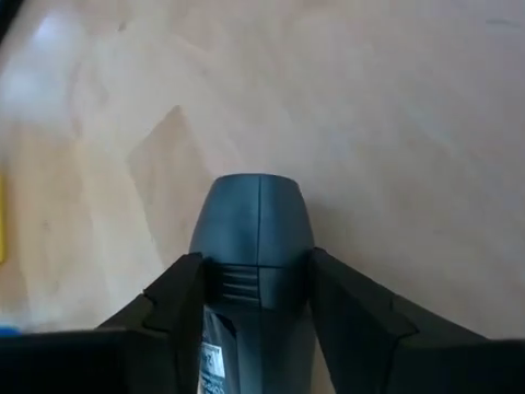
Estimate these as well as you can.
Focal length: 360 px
Query: whats the distance to the small dark grey bottle at (255, 246) from the gripper fingers
Use cm.
Result: 1.8 centimeters.
Query: How far must the end effector travel sideways and vertically to aim directly at the rounded cap at (255, 208) in cm?
Result: 0.2 centimeters to the left; 2.0 centimeters up.
